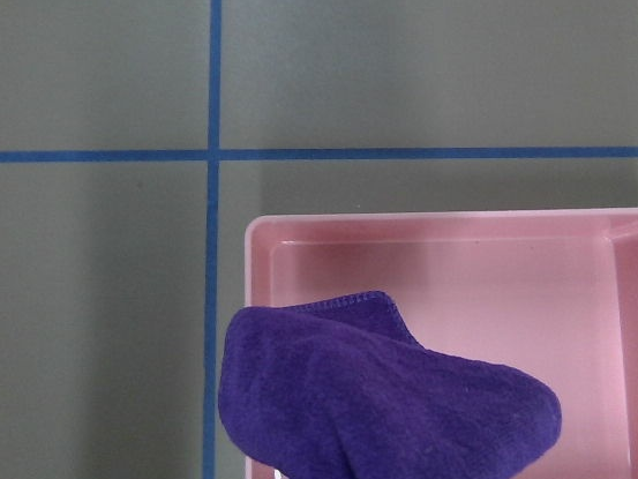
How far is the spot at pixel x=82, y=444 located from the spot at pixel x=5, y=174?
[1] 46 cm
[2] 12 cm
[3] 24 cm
[3] 24 cm

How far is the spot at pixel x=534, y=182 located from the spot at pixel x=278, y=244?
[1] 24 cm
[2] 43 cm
[1] 24 cm

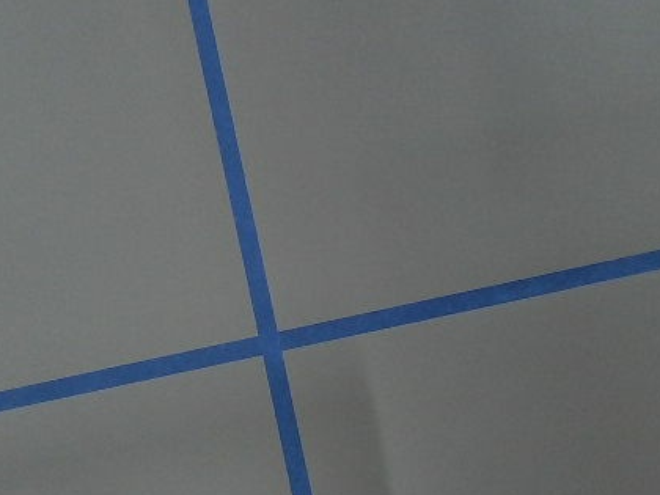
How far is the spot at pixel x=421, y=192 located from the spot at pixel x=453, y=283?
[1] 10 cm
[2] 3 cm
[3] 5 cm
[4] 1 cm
[3] 5 cm

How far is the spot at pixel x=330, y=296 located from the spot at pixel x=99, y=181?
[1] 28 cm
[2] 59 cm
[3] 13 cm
[3] 13 cm

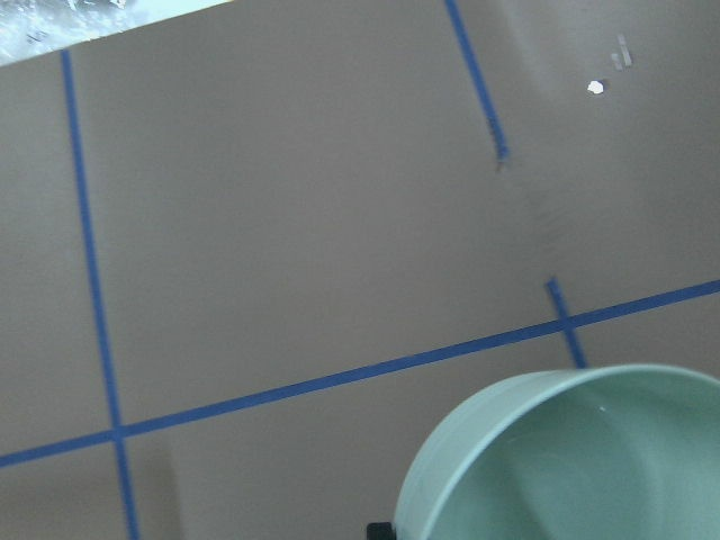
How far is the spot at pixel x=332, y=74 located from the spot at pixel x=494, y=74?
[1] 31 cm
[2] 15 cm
[2] 15 cm

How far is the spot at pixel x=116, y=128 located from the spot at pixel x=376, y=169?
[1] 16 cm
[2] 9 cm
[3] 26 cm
[3] 26 cm

